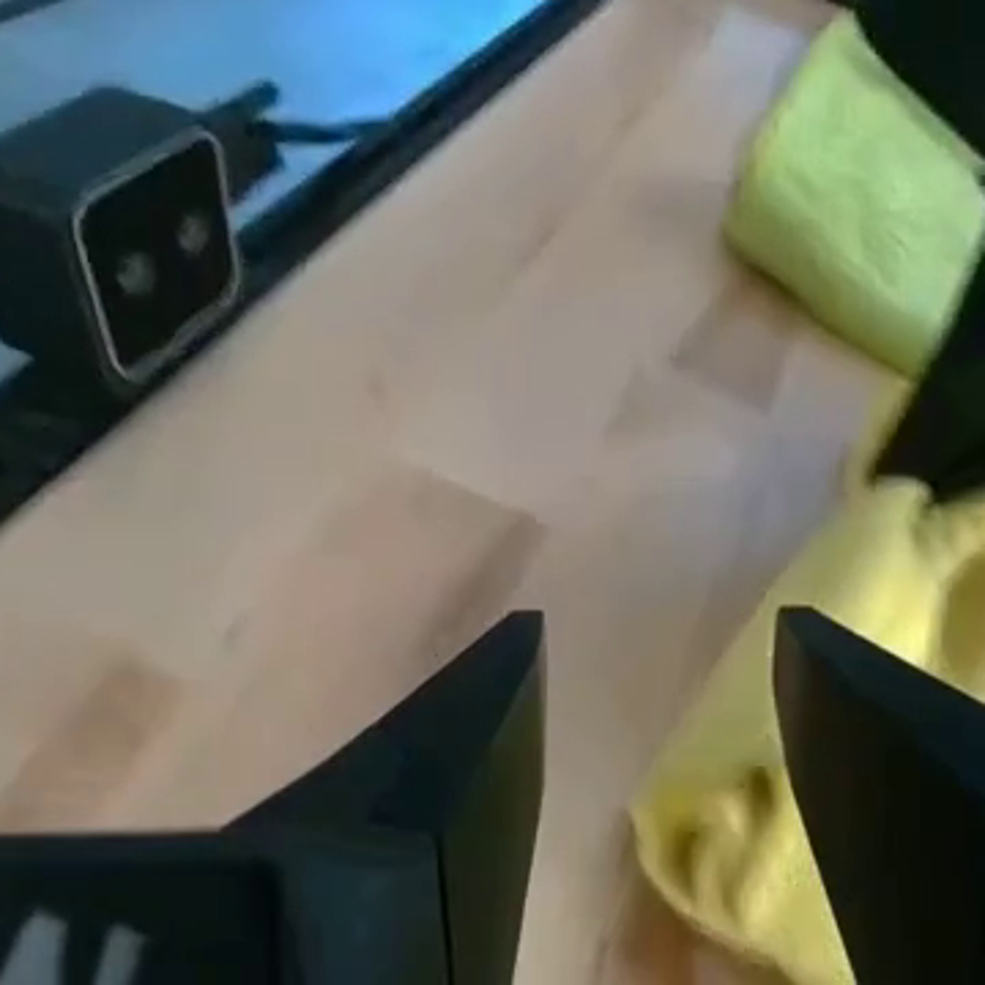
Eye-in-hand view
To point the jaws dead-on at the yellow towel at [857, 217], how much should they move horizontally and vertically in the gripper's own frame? 3.6in to the right; 1.5in up.
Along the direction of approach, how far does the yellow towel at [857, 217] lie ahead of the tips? 9.3in.
